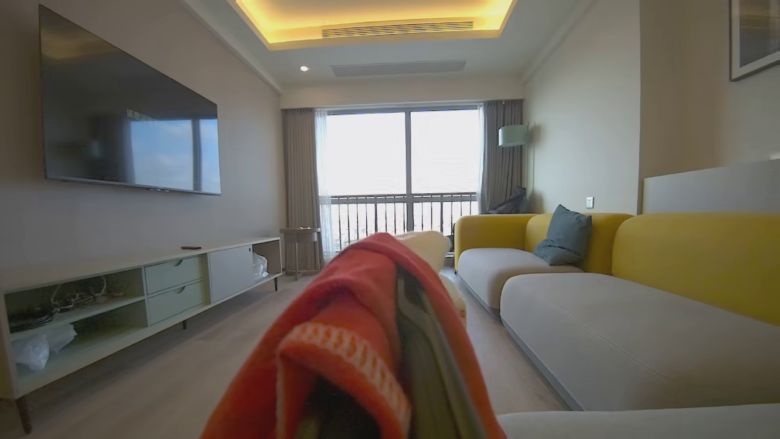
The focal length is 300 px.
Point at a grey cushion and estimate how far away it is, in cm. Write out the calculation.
Pixel: (562, 249)
Edge pixels: (553, 265), (580, 214)
Size in the image = √((580 - 553)² + (265 - 214)²) = 58 px
True size ≈ 33.3 cm
Distance from the camera = focal length × true size / size in the image = 300 × 33.3 / 58 = 172.2 cm
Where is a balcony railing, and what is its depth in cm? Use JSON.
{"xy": [367, 214], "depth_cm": 380.0}
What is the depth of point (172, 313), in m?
1.49
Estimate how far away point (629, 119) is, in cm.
182.6
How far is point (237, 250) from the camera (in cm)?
202.2
